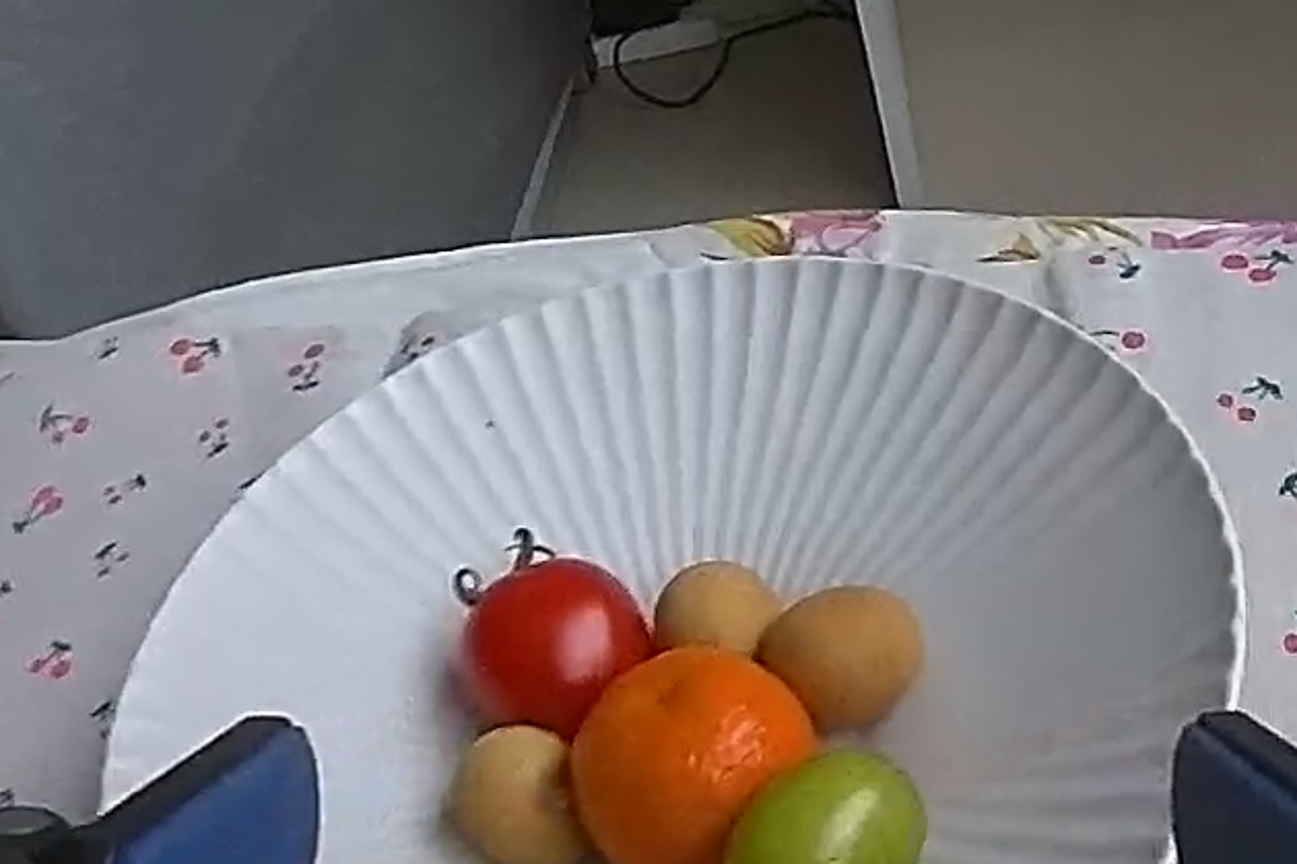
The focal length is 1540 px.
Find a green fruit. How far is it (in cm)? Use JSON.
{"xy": [832, 844], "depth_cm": 22.9}
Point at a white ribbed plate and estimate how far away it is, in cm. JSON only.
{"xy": [819, 423], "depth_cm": 32.6}
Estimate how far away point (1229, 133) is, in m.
1.016
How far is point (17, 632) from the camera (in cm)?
38.0
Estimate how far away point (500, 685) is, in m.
0.287
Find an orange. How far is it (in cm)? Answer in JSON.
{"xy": [693, 730], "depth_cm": 25.2}
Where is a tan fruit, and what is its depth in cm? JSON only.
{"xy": [842, 648], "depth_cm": 27.3}
